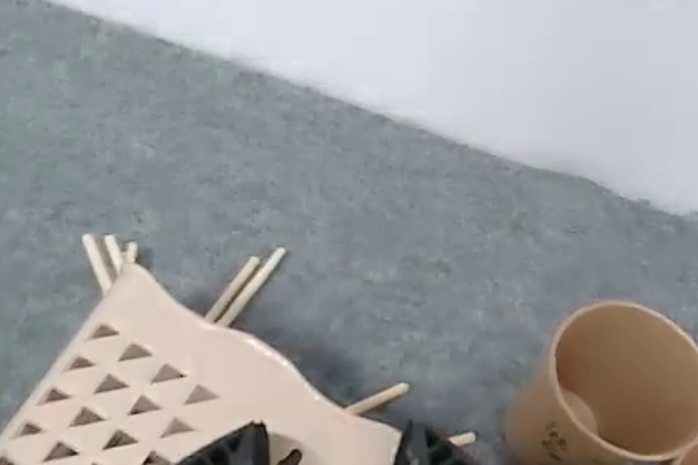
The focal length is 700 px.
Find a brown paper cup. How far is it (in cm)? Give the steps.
Location: (621, 390)
Edge pixels: (596, 304), (617, 463)
Apparent size = √((617 − 596)² + (463 − 304)²) = 160 px
Actual size ≈ 8.0 cm
Distance from the camera = focal length × actual size / apparent size = 700 × 8.0 / 160 = 35.0 cm
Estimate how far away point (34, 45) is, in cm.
51.2
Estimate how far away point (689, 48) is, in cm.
41.7
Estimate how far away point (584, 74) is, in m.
0.46
